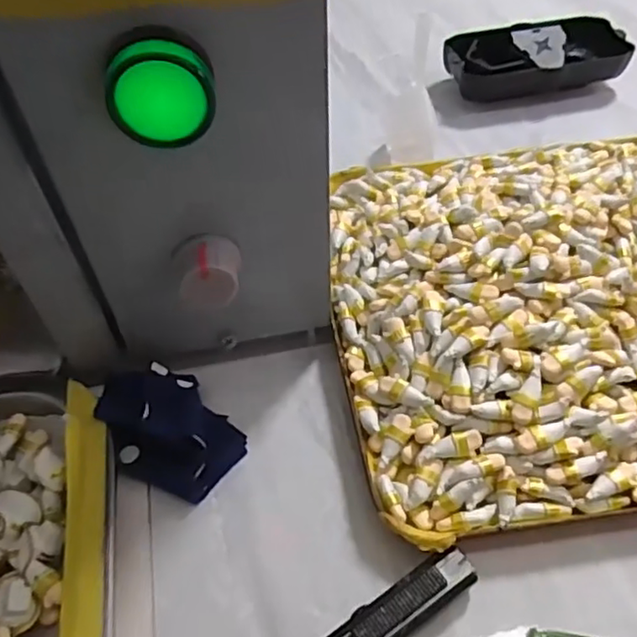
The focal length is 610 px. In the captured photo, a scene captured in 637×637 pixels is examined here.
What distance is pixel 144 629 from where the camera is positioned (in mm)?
207

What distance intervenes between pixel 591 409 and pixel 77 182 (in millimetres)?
198

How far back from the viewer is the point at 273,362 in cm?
27.4

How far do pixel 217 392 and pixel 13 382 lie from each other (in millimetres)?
82

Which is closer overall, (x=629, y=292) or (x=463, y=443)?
(x=463, y=443)

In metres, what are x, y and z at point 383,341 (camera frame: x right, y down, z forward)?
(0.027, 0.010, 0.259)

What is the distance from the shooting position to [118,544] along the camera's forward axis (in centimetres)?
21.2

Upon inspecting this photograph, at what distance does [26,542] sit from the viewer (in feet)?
0.691

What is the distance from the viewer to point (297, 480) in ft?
0.794

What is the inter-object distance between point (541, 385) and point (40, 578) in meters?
0.191

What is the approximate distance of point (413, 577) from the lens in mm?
209

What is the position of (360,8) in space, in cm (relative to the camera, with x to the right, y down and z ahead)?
(3.2, -23.5, 46.6)

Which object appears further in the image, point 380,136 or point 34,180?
point 380,136

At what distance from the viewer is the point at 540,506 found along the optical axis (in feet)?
0.719

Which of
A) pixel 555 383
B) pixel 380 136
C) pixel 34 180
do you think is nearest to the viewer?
pixel 34 180

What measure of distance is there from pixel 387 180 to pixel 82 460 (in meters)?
0.202

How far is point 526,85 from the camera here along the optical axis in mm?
378

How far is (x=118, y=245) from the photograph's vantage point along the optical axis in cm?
21.8

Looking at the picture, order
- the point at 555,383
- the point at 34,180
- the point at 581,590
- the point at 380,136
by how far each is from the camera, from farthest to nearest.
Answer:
1. the point at 380,136
2. the point at 555,383
3. the point at 581,590
4. the point at 34,180

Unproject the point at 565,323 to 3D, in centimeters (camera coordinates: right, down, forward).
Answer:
(9.9, 0.2, 24.5)

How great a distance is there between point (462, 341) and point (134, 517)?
0.464 ft

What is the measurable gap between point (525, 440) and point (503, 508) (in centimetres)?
2.6

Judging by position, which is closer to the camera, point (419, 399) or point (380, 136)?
point (419, 399)
